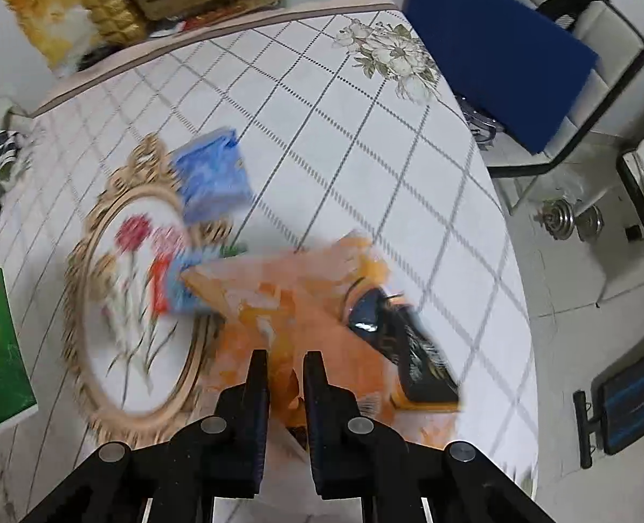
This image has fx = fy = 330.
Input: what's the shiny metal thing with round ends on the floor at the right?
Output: looks like a dumbbell
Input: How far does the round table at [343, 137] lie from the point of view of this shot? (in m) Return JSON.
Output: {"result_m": 0.314}
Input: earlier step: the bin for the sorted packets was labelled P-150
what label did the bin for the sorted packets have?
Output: P-150
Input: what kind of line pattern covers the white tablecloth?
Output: a diamond lattice of grey lines
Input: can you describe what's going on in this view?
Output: a black two-fingered gripper is reaching over a table with a white cloth, where some crumpled plastic packets and wrappers are lying. the table's edge curves across the view, with a pale tiled floor and bits of furniture and equipment off to the right.
